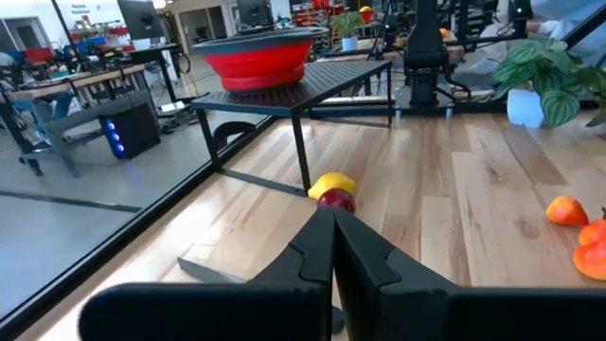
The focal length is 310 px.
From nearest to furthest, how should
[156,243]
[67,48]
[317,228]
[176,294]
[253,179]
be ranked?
1. [176,294]
2. [317,228]
3. [156,243]
4. [253,179]
5. [67,48]

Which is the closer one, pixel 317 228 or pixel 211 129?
pixel 317 228

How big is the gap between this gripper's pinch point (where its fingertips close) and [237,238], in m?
0.30

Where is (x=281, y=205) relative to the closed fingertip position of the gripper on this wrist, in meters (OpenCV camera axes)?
(-0.044, 0.028, 0.338)

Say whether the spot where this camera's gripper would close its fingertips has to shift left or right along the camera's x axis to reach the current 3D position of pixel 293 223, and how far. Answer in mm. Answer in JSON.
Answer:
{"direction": "left", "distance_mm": 26}

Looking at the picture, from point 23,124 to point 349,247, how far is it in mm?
4444

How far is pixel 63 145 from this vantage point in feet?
10.26

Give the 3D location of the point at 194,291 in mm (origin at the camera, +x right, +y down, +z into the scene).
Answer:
(-13, 14, 35)

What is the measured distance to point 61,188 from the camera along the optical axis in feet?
9.19

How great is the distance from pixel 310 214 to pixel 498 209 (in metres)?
0.23

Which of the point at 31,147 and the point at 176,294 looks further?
the point at 31,147

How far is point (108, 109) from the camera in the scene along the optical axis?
10.561ft

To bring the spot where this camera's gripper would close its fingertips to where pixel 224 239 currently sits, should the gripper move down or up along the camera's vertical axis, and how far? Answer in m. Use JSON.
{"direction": "down", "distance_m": 0.065}

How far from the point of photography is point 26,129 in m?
3.29

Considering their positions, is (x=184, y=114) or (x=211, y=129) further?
(x=184, y=114)

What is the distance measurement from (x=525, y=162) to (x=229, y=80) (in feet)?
1.55

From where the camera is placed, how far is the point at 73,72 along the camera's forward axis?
2.92m

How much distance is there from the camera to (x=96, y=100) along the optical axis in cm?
342.2

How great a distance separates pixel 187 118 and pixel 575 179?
4.37 metres

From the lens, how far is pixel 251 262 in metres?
0.34

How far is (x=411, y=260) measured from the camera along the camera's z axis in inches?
2.63

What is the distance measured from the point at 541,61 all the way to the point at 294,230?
507 millimetres

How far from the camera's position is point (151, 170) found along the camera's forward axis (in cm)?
285.0

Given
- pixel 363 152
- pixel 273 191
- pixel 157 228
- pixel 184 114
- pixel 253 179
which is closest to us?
pixel 157 228

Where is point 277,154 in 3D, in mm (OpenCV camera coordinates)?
(-55, -37, 624)

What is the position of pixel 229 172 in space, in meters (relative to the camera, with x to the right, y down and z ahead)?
(-0.140, 0.000, 0.570)

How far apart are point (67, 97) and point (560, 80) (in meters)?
3.79
